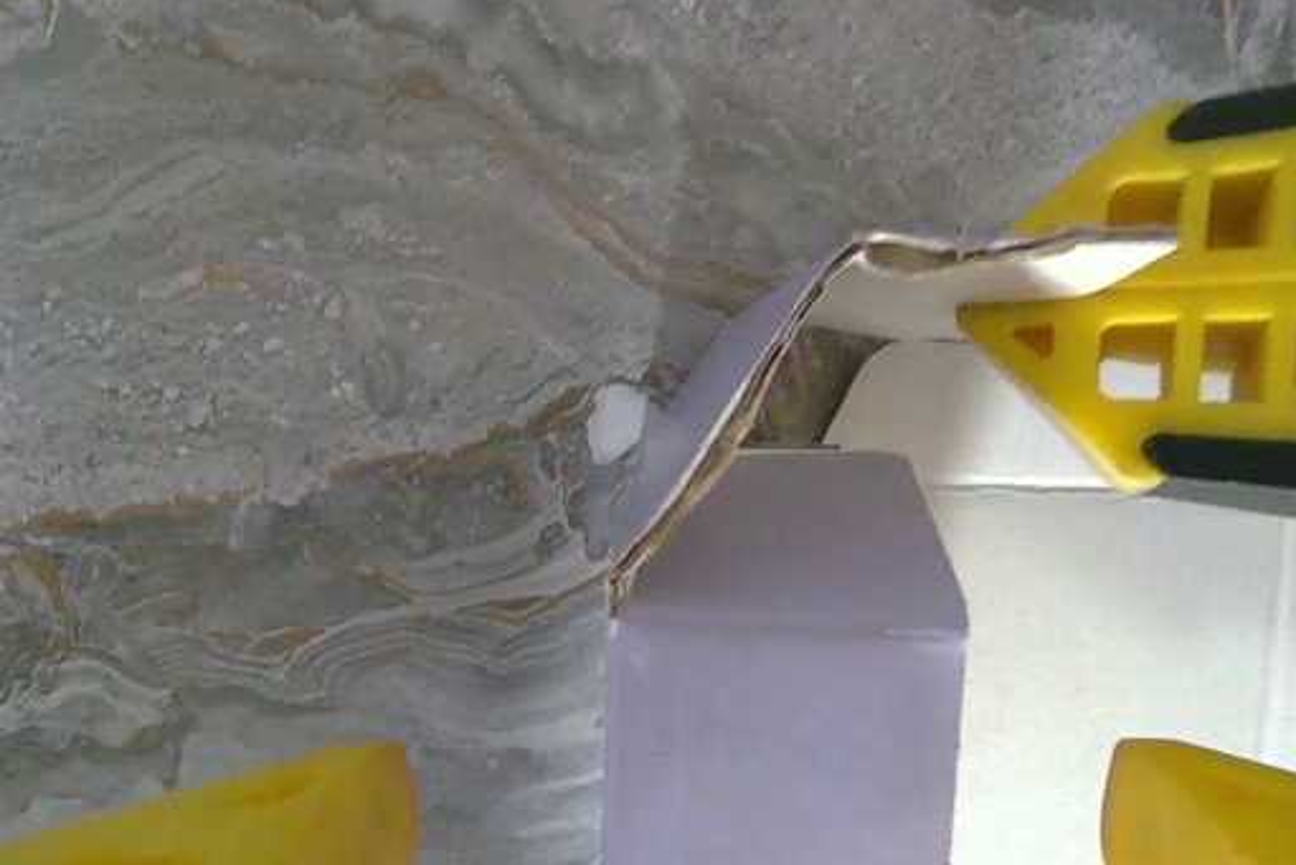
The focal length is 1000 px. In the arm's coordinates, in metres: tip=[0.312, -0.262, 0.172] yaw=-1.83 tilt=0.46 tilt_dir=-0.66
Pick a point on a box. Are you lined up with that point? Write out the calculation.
Box: pixel (782, 805)
Going straight down, the gripper lands at: (731, 746)
Gap right in the image ≈ 0.005 m
Gap up in the image ≈ -0.007 m
Image right, in the arm's axes = (cos(yaw), sin(yaw)) = (cos(-1.83), sin(-1.83)) = (-0.256, -0.967)
Image up, in the arm's axes = (-sin(yaw), cos(yaw)) = (0.967, -0.256)
Move = gap right * image right + gap up * image up = 0.005 * (-0.256, -0.967) + (-0.007) * (0.967, -0.256) = (-0.008, -0.003) m
Goal = tip + move = (0.312, -0.262) + (-0.008, -0.003) = (0.304, -0.265) m
Length of the move = sqrt((-0.008)^2 + (-0.003)^2) = 0.009 m
Lined up (within 0.02 m)? 0.009 < 0.02, so yes
